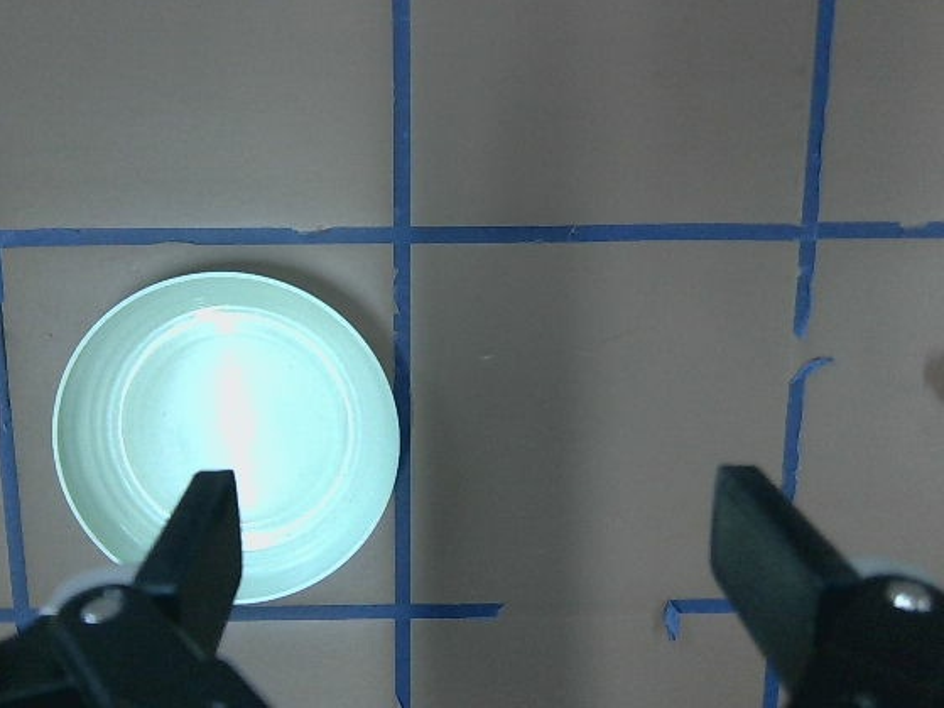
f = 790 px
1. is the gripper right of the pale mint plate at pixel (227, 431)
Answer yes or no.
Yes
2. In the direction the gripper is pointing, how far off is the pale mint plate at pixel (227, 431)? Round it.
About 29 cm
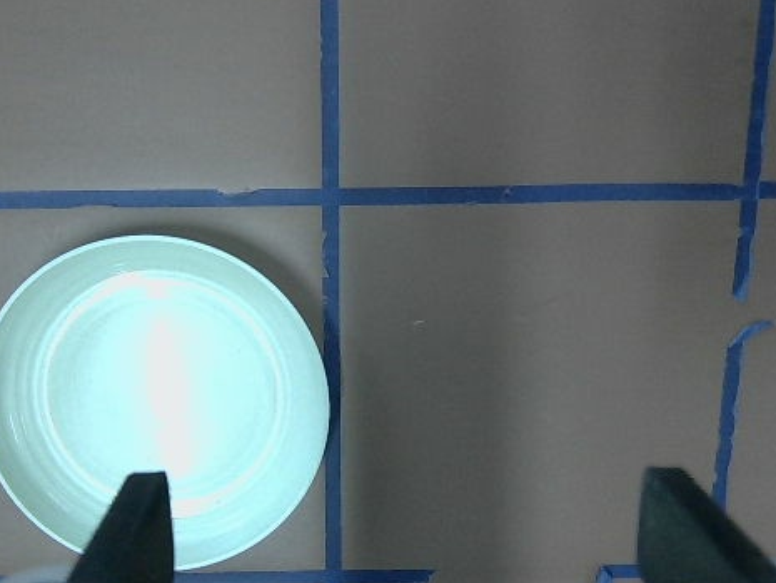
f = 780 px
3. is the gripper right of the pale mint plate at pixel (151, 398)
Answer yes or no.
Yes
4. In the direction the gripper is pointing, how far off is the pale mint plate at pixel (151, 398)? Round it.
About 29 cm
